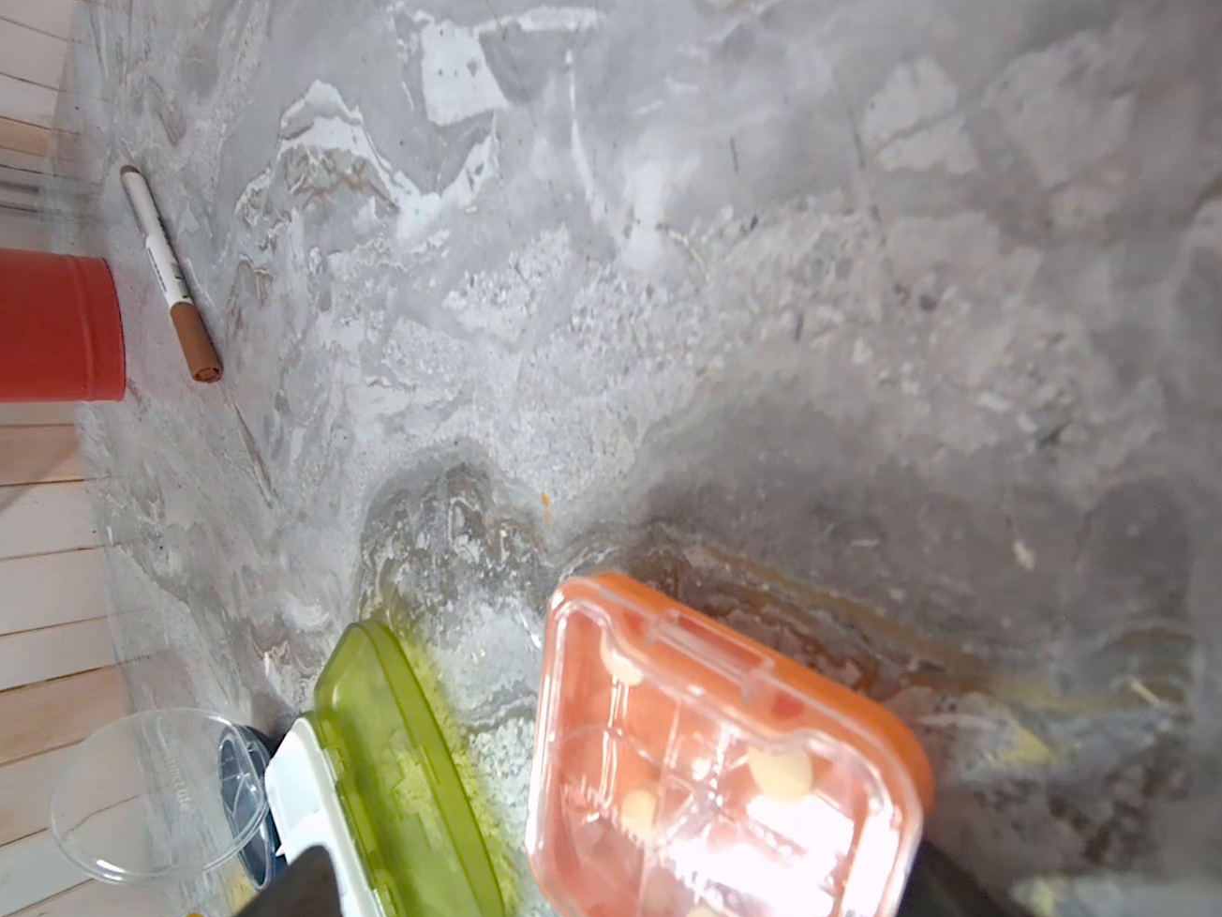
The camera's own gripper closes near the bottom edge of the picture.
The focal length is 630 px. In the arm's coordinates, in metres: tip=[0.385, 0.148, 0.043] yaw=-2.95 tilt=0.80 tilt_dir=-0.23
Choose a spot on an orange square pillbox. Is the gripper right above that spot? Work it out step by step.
Orange square pillbox: at (722, 816)
Where the gripper would land: (680, 840)
Error right in the picture ≈ 0.009 m
Error up in the picture ≈ 0.008 m
Picture right, in the arm's axes = (cos(yaw), sin(yaw)) = (cos(-2.95), sin(-2.95)) = (-0.982, -0.190)
Picture up, in the arm's axes = (-sin(yaw), cos(yaw)) = (0.190, -0.982)
Move = error right * picture right + error up * picture up = 0.009 * (-0.982, -0.190) + 0.008 * (0.190, -0.982) = (-0.007, -0.010) m
New position = tip + move = (0.385, 0.148) + (-0.007, -0.010) = (0.378, 0.138) m
Distance to move = sqrt((-0.007)^2 + (-0.010)^2) = 0.012 m
Lined up (within 0.02 m)? 0.012 < 0.02, so yes
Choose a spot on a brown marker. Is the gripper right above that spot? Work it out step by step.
Brown marker: at (172, 277)
Where the gripper would land: (680, 840)
Error right in the picture ≈ -0.312 m
Error up in the picture ≈ 0.123 m
Picture right, in the arm's axes = (cos(yaw), sin(yaw)) = (cos(-2.95), sin(-2.95)) = (-0.982, -0.190)
Picture up, in the arm's axes = (-sin(yaw), cos(yaw)) = (0.190, -0.982)
Move = error right * picture right + error up * picture up = -0.312 * (-0.982, -0.190) + 0.123 * (0.190, -0.982) = (0.330, -0.062) m
New position = tip + move = (0.385, 0.148) + (0.330, -0.062) = (0.715, 0.086) m
Distance to move = sqrt(0.330^2 + (-0.062)^2) = 0.336 m
Lined up (within 0.02 m)? 0.336 >= 0.02, so no
